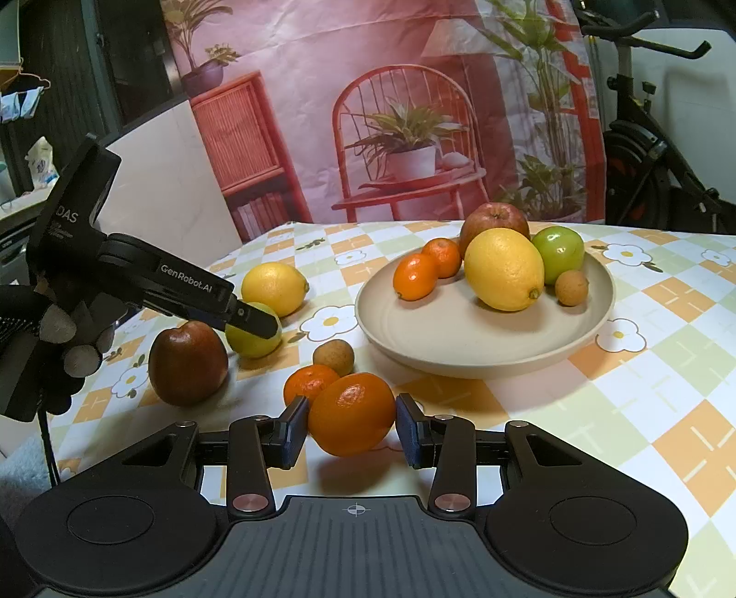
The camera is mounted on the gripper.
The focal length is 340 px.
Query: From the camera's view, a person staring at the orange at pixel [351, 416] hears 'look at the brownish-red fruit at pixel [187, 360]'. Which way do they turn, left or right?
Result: Left.
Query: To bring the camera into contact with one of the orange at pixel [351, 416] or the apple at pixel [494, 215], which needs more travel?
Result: The apple.
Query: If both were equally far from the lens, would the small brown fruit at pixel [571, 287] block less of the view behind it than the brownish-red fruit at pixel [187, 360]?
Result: Yes.
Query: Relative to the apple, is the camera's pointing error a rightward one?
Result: No.
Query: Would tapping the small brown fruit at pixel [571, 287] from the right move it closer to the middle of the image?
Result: Yes.
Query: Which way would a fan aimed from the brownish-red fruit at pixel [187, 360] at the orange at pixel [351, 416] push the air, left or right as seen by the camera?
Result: Right.
